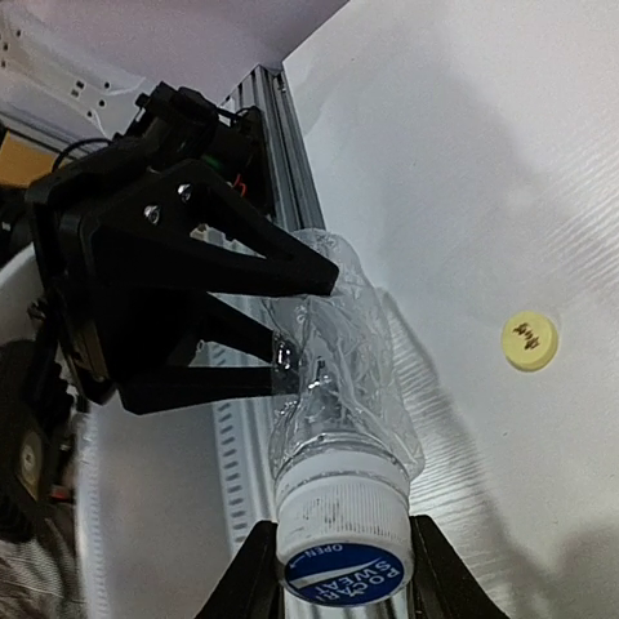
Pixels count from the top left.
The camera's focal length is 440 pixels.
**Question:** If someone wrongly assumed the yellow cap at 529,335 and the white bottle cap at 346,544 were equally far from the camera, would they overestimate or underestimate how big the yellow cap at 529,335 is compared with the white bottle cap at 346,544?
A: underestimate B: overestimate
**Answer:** A

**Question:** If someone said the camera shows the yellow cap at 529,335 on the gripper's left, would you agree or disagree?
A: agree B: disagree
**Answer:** B

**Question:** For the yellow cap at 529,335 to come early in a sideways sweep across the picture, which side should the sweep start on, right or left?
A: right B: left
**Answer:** A

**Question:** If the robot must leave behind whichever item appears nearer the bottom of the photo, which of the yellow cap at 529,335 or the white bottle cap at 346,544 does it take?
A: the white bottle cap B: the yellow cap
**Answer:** B

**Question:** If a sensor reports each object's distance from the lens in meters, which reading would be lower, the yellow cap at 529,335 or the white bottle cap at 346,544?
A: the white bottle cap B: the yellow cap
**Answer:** A

